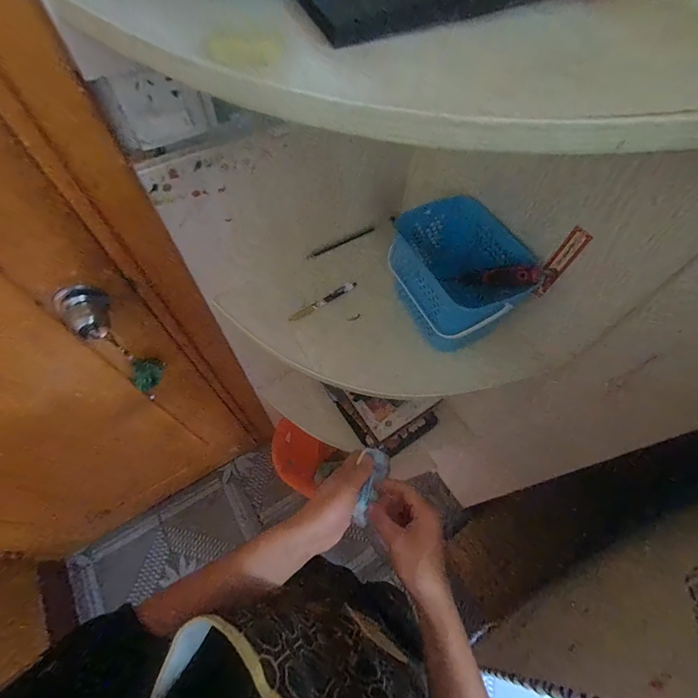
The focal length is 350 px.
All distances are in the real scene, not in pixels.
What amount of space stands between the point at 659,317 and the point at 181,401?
1066mm

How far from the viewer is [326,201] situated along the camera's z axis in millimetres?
622

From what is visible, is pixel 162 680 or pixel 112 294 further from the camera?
pixel 112 294

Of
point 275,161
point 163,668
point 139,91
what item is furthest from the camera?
point 275,161

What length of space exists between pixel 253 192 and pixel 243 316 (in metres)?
0.255

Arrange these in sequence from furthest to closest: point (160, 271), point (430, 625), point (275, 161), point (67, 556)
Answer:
1. point (67, 556)
2. point (160, 271)
3. point (275, 161)
4. point (430, 625)

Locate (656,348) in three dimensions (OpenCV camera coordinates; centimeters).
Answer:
(39.3, -0.1, 45.2)

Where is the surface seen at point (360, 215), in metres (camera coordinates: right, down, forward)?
(0.023, -0.258, 0.687)

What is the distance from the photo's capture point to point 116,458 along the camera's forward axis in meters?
1.013

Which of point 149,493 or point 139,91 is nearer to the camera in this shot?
point 139,91

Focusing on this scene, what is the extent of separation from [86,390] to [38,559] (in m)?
0.586

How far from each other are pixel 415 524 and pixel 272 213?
48.6 cm

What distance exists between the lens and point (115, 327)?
602 mm

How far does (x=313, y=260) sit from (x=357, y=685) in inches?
23.73

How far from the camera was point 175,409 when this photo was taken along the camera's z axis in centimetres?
101.3

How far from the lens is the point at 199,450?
1192mm

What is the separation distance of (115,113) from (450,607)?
24.59 inches

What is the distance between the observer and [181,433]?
1.114 m

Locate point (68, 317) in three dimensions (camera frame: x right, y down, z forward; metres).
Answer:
(-0.409, -0.045, 0.517)

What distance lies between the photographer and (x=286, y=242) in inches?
24.50

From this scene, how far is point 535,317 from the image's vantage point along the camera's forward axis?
59.5cm

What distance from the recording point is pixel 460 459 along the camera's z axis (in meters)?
0.900

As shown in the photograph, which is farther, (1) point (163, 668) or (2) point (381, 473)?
(2) point (381, 473)
